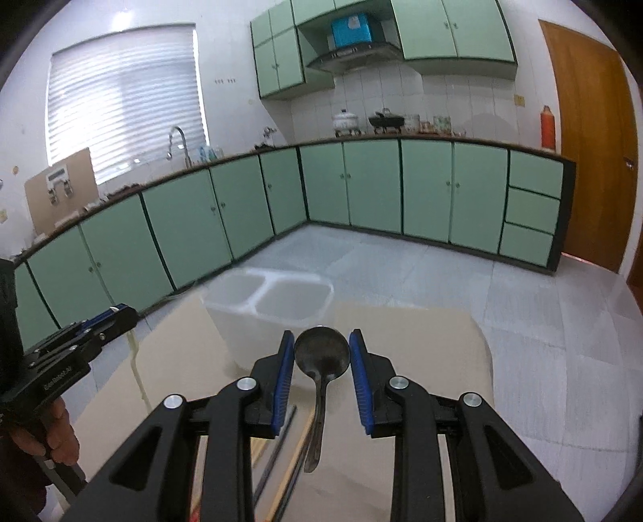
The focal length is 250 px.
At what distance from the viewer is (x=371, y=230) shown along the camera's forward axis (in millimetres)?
1965

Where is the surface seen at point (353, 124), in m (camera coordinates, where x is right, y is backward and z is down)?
(0.267, -1.813, -1.268)

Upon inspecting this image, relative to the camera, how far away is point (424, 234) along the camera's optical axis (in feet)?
5.49

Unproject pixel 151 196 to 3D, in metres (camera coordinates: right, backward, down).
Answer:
(-1.022, -1.172, -0.459)

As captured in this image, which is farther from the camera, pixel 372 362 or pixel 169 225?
pixel 169 225

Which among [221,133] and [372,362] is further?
[221,133]

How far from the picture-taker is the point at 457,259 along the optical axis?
4.852 feet

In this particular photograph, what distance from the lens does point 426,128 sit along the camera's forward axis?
141.1cm

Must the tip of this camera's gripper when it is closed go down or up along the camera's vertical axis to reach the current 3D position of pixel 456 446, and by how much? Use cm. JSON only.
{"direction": "down", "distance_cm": 1.8}

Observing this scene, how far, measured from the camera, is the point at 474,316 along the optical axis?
1.01 m

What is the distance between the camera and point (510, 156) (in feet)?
3.29

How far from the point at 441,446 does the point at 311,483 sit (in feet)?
0.44

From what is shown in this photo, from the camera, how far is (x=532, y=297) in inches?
39.94

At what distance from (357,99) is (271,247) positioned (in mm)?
1631

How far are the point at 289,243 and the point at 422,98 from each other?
5.650 ft

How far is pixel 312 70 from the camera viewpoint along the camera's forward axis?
5.519ft

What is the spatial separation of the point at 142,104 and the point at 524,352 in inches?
114.68

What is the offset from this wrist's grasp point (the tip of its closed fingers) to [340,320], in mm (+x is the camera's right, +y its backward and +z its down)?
(28, -259, 38)

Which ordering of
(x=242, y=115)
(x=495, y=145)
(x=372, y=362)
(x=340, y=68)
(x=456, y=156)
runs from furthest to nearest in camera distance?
(x=242, y=115)
(x=340, y=68)
(x=456, y=156)
(x=495, y=145)
(x=372, y=362)

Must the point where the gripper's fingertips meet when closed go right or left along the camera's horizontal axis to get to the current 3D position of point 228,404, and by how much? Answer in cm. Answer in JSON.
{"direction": "left", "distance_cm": 3.0}

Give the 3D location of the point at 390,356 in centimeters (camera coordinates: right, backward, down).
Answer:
(9.3, -30.9, 11.2)

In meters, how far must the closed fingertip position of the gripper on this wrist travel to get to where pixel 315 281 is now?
0.15

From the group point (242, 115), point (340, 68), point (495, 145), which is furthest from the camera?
point (242, 115)

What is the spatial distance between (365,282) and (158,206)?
1334mm

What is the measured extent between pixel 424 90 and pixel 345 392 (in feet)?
7.35

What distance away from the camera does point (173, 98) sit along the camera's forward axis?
140.7 cm

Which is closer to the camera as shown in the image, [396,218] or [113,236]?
[113,236]
